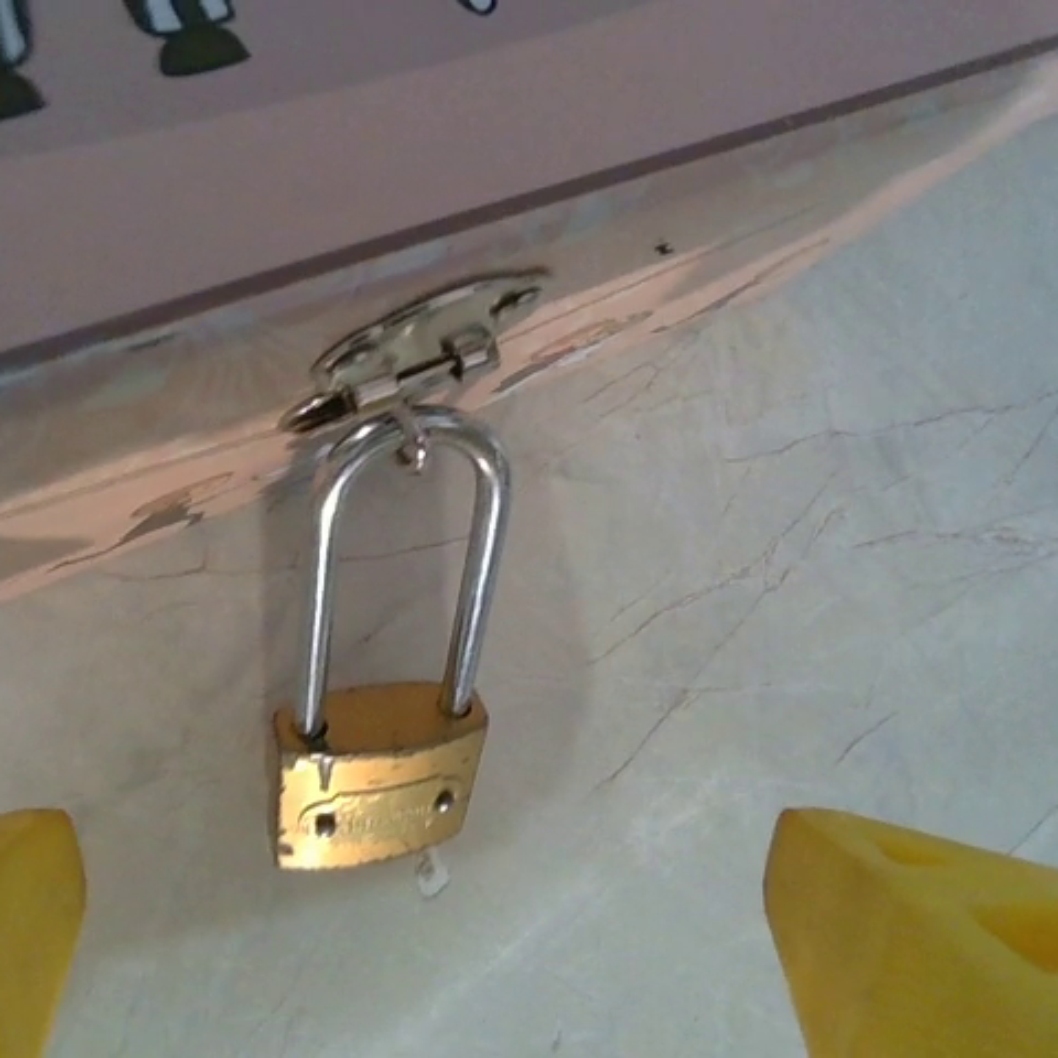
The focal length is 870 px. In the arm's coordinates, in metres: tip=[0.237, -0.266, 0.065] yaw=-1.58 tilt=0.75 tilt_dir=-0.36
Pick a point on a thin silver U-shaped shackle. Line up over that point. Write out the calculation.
Thin silver U-shaped shackle: pixel (316, 618)
Spot straight below the gripper: (361, 833)
Error right in the image ≈ -0.009 m
Error up in the image ≈ 0.028 m
Image right, in the arm's axes = (cos(yaw), sin(yaw)) = (cos(-1.58), sin(-1.58)) = (-0.009, -1.000)
Image up, in the arm's axes = (-sin(yaw), cos(yaw)) = (1.000, -0.009)
Move = error right * image right + error up * image up = -0.009 * (-0.009, -1.000) + 0.028 * (1.000, -0.009) = (0.028, 0.009) m
Target = tip + move = (0.237, -0.266) + (0.028, 0.009) = (0.265, -0.257) m
Distance to move = sqrt(0.028^2 + 0.009^2) = 0.029 m
Lined up to begin with (within 0.02 m)? 0.029 >= 0.02, so no
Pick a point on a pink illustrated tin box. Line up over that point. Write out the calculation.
Pink illustrated tin box: pixel (168, 199)
Spot straight below the gripper: (361, 833)
Error right in the image ≈ -0.030 m
Error up in the image ≈ 0.048 m
Image right, in the arm's axes = (cos(yaw), sin(yaw)) = (cos(-1.58), sin(-1.58)) = (-0.009, -1.000)
Image up, in the arm's axes = (-sin(yaw), cos(yaw)) = (1.000, -0.009)
Move = error right * image right + error up * image up = -0.030 * (-0.009, -1.000) + 0.048 * (1.000, -0.009) = (0.048, 0.030) m
Target = tip + move = (0.237, -0.266) + (0.048, 0.030) = (0.285, -0.236) m
Distance to move = sqrt(0.048^2 + 0.030^2) = 0.057 m
Lined up to begin with (within 0.02 m)? 0.057 >= 0.02, so no
